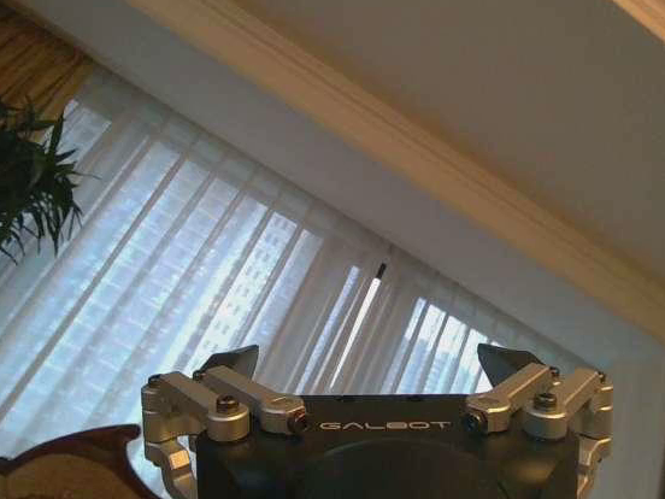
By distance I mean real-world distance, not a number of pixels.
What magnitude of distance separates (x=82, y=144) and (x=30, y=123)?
907 mm

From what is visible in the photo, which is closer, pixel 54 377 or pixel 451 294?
pixel 54 377

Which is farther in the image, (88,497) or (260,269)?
(260,269)

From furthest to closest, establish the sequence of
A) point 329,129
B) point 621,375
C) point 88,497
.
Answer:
point 621,375 → point 329,129 → point 88,497

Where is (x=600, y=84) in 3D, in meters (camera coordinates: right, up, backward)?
(0.840, 0.517, -1.448)

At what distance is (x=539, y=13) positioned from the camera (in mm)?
1341

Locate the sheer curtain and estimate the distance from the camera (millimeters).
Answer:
(236,299), 2592 millimeters

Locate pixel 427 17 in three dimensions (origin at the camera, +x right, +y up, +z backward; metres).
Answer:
(0.311, 0.766, -1.538)

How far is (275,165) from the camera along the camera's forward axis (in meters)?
2.505

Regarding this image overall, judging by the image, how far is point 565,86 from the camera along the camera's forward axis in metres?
1.515

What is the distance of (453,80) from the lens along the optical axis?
5.649 ft

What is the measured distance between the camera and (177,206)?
2603 millimetres

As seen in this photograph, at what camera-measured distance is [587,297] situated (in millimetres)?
2189

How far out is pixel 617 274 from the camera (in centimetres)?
220.4

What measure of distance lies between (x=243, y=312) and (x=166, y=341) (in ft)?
1.359

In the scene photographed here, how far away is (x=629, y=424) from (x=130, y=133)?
305.3cm

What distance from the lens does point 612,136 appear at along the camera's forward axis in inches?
62.85

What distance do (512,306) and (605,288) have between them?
1.864ft
